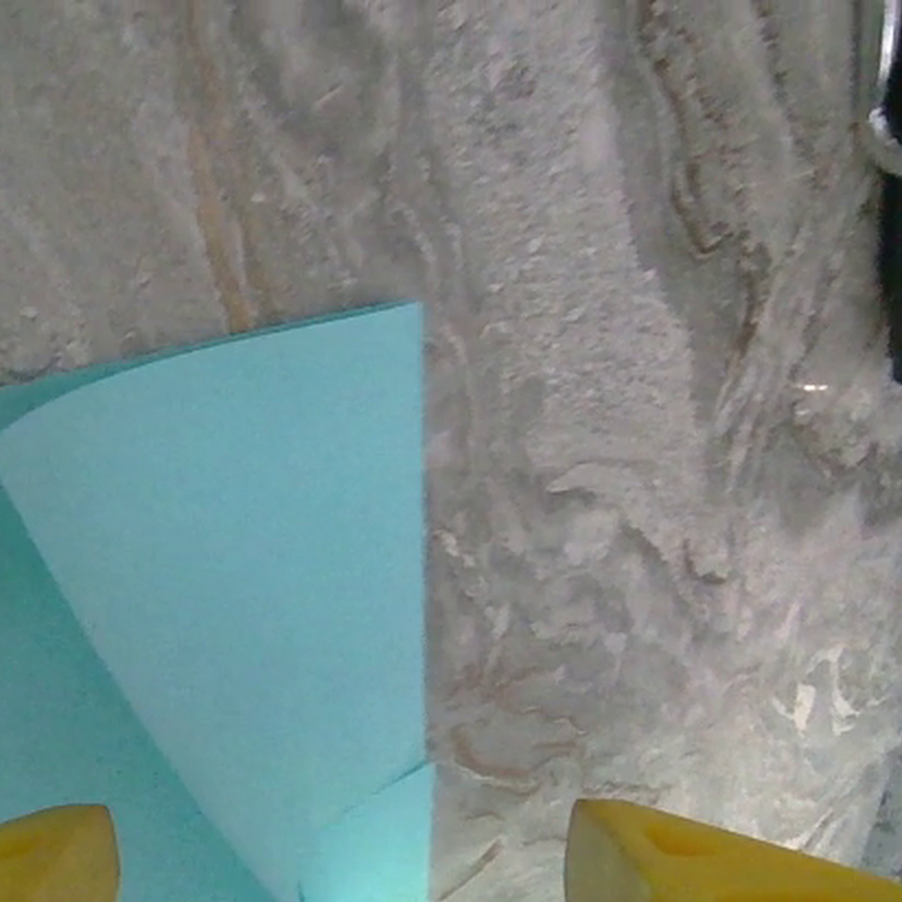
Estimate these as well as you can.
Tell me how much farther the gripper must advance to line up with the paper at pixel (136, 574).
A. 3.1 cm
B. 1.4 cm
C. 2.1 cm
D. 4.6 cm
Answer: D
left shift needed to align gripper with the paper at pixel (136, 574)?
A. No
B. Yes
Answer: B
